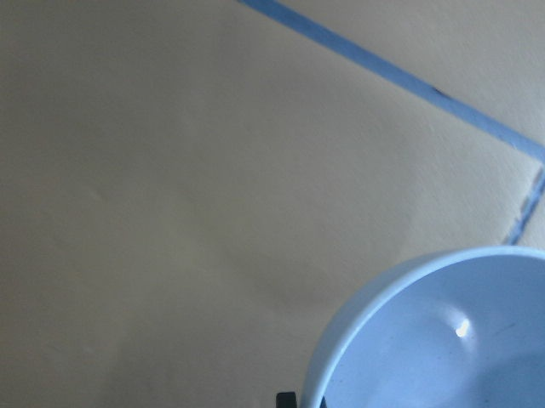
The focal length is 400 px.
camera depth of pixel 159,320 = 23.6cm.
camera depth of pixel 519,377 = 19.2cm.
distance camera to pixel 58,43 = 20.6cm.
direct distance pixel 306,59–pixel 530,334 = 18.4cm.
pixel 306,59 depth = 23.0cm.
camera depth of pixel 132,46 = 21.2cm.
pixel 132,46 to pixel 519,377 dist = 26.0cm.
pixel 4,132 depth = 20.7cm.
